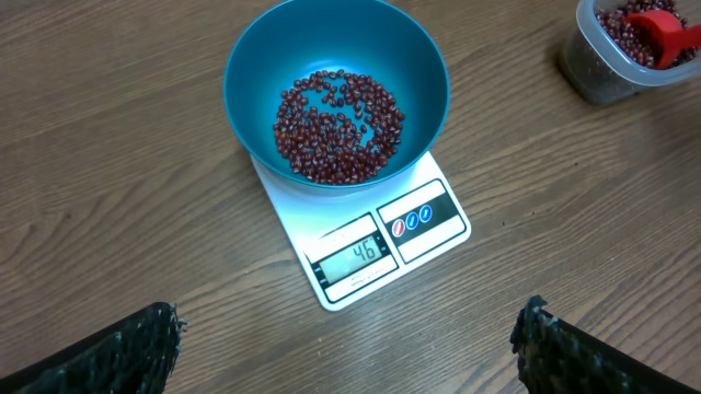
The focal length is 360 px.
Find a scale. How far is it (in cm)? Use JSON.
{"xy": [312, 223], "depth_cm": 31.7}
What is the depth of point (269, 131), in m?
0.31
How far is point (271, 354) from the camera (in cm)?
30.3
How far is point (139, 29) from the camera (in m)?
0.40
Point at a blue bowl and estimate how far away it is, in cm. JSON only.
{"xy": [257, 76], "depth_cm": 30.1}
